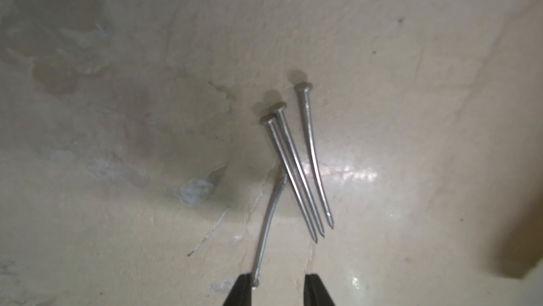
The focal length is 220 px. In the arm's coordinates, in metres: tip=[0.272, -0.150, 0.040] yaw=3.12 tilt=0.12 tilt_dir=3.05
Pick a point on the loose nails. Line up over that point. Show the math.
Loose nails: pixel (292, 179)
Going straight down, the gripper lands at: (277, 236)
Gap right in the picture ≈ 0.007 m
Gap up in the picture ≈ 0.034 m
Picture right, in the arm's axes = (cos(yaw), sin(yaw)) = (cos(3.12), sin(3.12)) = (-1.000, 0.022)
Picture up, in the arm's axes = (-sin(yaw), cos(yaw)) = (-0.022, -1.000)
Move = gap right · picture right + gap up · picture up = 0.007 · (-1.000, 0.022) + 0.034 · (-0.022, -1.000) = (-0.008, -0.034) m
New position = tip + move = (0.272, -0.150) + (-0.008, -0.034) = (0.264, -0.184) m
Distance to move = √((-0.008)² + (-0.034)²) = 0.035 m
Lined up before moving (within 0.02 m)? 0.035 ≥ 0.02, so no
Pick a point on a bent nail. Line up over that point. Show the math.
Bent nail: pixel (267, 218)
Going straight down, the gripper lands at: (277, 236)
Gap right in the picture ≈ -0.005 m
Gap up in the picture ≈ 0.013 m
Picture right, in the arm's axes = (cos(yaw), sin(yaw)) = (cos(3.12), sin(3.12)) = (-1.000, 0.022)
Picture up, in the arm's axes = (-sin(yaw), cos(yaw)) = (-0.022, -1.000)
Move = gap right · picture right + gap up · picture up = -0.005 · (-1.000, 0.022) + 0.013 · (-0.022, -1.000) = (0.005, -0.013) m
New position = tip + move = (0.272, -0.150) + (0.005, -0.013) = (0.277, -0.163) m
Distance to move = √(0.005² + (-0.013)²) = 0.014 m
Lined up before moving (within 0.02 m)? 0.014 < 0.02, so yes
